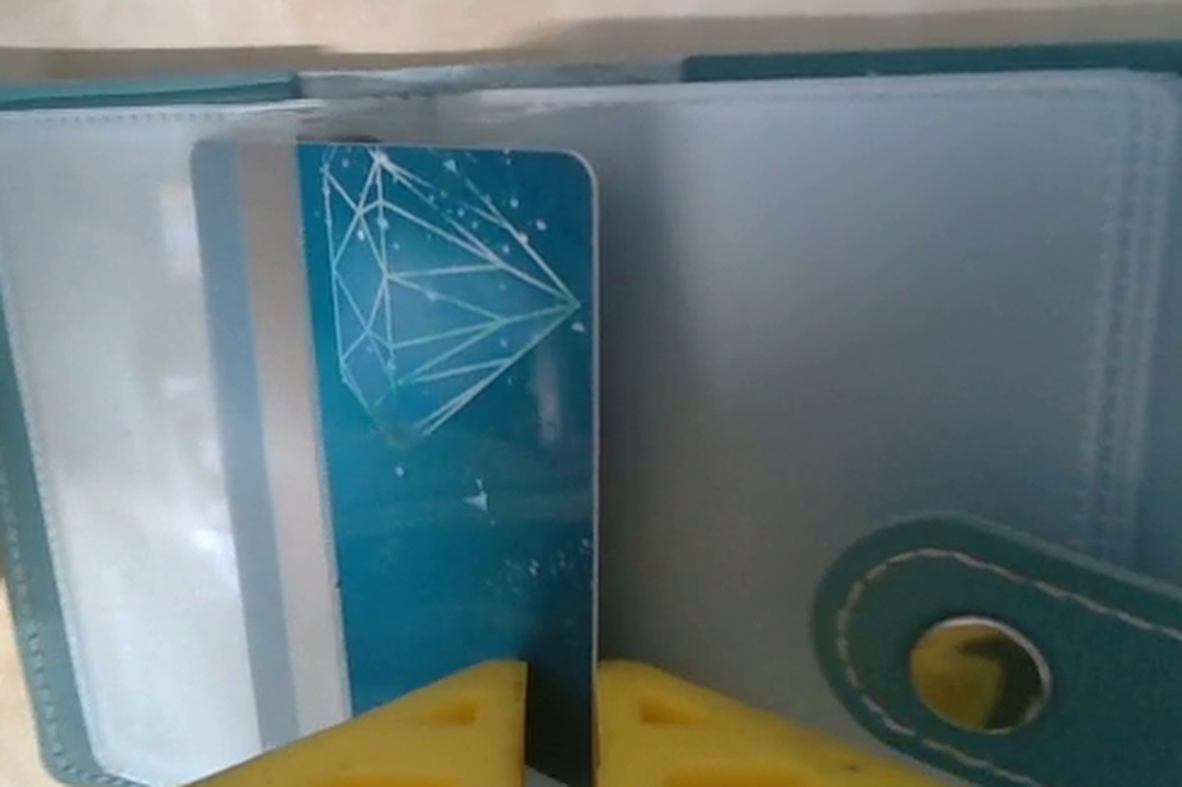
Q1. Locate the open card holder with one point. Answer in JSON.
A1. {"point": [873, 340]}

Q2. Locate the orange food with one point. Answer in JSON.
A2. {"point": null}

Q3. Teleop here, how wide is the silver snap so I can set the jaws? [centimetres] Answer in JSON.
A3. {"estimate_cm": 1.1}

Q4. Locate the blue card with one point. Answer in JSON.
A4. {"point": [434, 461]}

